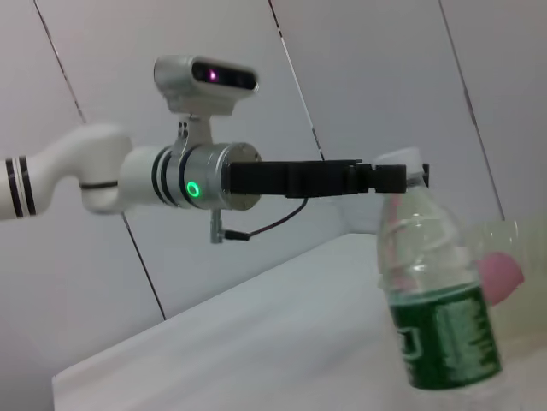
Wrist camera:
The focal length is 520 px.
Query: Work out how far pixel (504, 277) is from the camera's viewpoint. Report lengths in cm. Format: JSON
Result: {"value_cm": 50.7}
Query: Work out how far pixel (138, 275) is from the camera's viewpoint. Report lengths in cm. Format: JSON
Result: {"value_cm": 91.5}
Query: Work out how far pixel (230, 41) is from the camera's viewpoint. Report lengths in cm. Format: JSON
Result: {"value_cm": 97.4}
